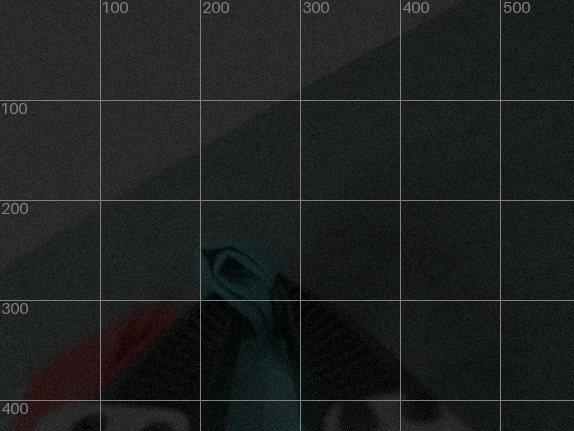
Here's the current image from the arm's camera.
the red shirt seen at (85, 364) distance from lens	31.3 centimetres.
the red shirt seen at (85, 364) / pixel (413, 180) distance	30.9 centimetres.
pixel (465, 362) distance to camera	28.8 centimetres.
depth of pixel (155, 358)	9.1 centimetres.
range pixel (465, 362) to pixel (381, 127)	22.0 centimetres.
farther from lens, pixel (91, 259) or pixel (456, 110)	Pixel (91, 259).
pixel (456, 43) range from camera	41.0 centimetres.
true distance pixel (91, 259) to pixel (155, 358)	38.8 centimetres.
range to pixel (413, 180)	36.0 centimetres.
